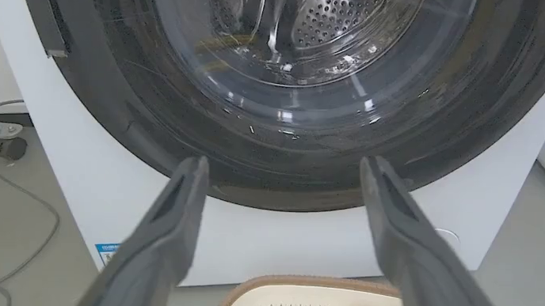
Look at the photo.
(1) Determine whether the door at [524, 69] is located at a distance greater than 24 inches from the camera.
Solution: No.
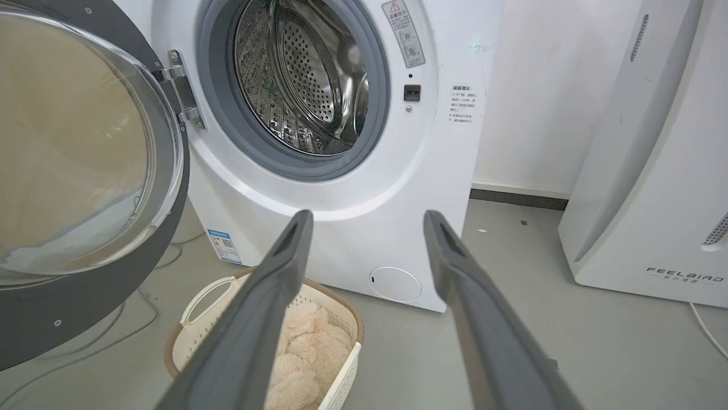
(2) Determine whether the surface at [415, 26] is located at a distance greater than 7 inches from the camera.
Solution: Yes.
